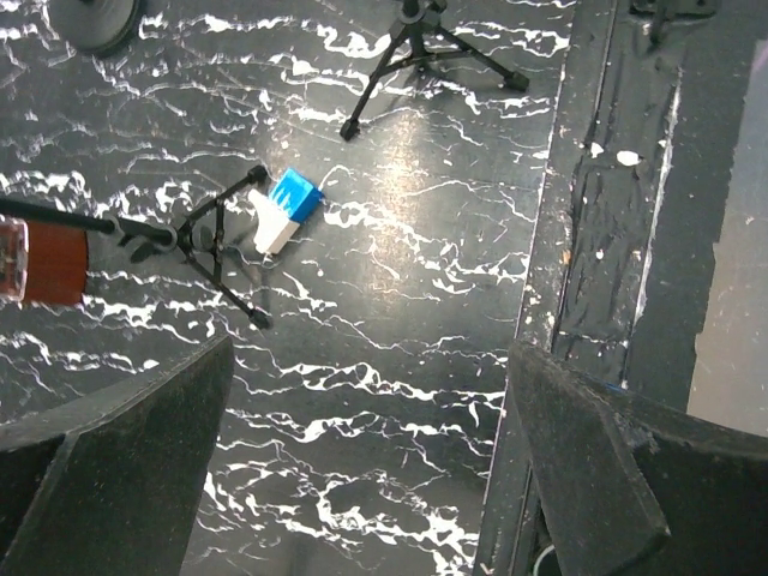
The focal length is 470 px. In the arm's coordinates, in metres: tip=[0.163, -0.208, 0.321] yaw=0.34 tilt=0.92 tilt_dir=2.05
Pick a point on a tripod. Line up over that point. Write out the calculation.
Tripod: pixel (417, 18)
Spot straight below the gripper: (427, 322)
Gap right in the image ≈ -0.005 m
Gap up in the image ≈ 0.241 m
Image right, in the arm's axes = (cos(yaw), sin(yaw)) = (cos(0.34), sin(0.34)) = (0.943, 0.333)
Image up, in the arm's axes = (-sin(yaw), cos(yaw)) = (-0.333, 0.943)
Move = gap right × image right + gap up × image up = -0.005 × (0.943, 0.333) + 0.241 × (-0.333, 0.943) = (-0.085, 0.226) m
Target = tip + move = (0.163, -0.208) + (-0.085, 0.226) = (0.078, 0.018) m
Length of the move = √((-0.085)² + 0.226²) = 0.241 m
Lined up to begin with (within 0.02 m)? 0.241 ≥ 0.02, so no
